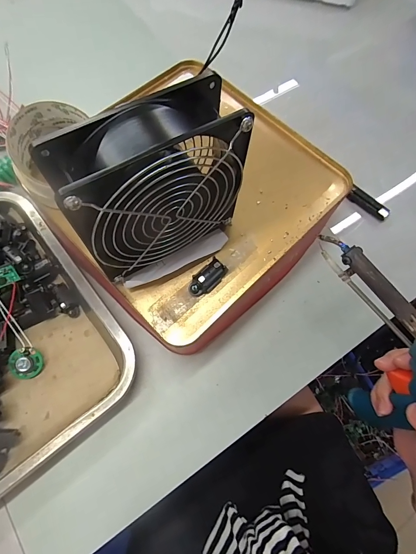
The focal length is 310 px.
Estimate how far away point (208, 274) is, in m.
0.250
